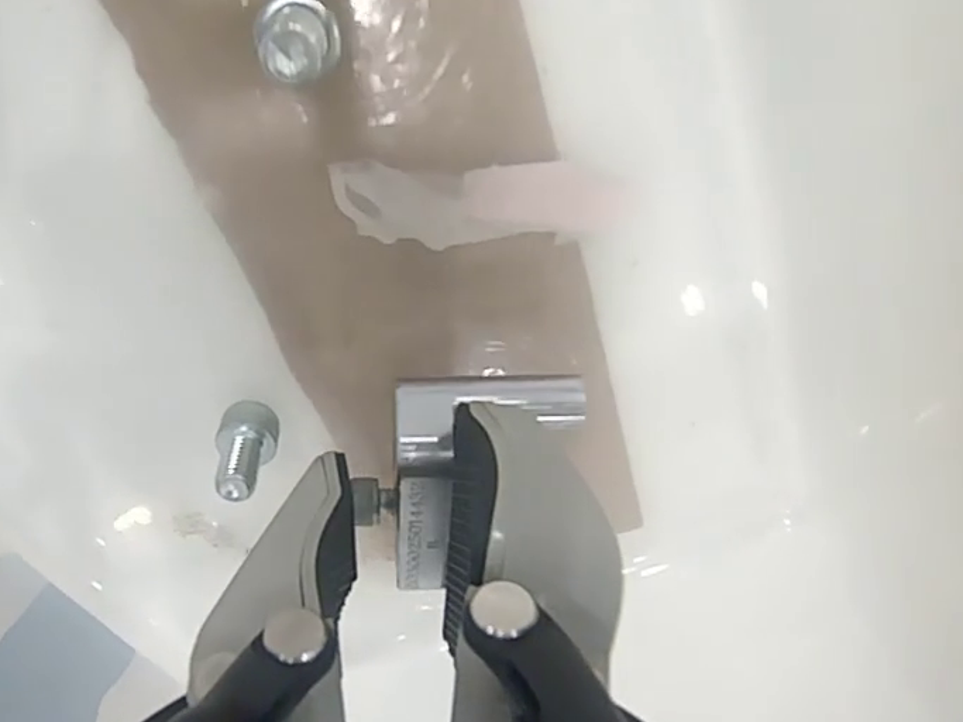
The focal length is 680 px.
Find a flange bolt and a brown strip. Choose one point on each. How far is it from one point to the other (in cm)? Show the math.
Flange bolt: pixel (295, 38), depth ≈ 9.7 cm
Brown strip: pixel (399, 308), depth ≈ 13.1 cm
Offset in the image plane ≈ 3.7 cm
Depth offset = 13.1 - 9.7 = 3.4 cm
Total distance = √(offset in the image plane² + depth offset²) = √(3.7² + 3.4²) = 5.0 cm
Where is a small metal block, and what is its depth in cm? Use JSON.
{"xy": [420, 498], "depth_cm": 12.9}
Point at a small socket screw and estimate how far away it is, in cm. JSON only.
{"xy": [236, 444], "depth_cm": 13.7}
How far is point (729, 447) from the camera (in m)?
0.16
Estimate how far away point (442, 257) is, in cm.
12.5
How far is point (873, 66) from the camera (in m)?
0.11
